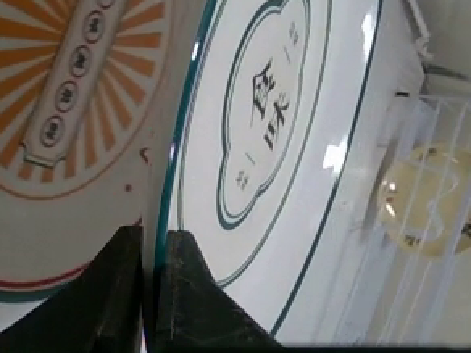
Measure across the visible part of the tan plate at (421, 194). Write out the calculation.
Physical span: about 12.8 cm
Edge pixels: (434, 146), (445, 247)
Span in the image = sqrt((445 - 434)^2 + (247 - 146)^2) = 102 px
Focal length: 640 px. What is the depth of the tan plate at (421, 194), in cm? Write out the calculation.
Distance = focal length * physical span / span in the image = 640 * 12.8 / 102 = 80.3 cm
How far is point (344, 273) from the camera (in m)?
0.828
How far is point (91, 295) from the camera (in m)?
0.100
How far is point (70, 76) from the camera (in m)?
0.211
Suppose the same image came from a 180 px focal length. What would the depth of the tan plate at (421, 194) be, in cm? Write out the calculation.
Distance = focal length * physical span / span in the image = 180 * 12.8 / 102 = 22.6 cm
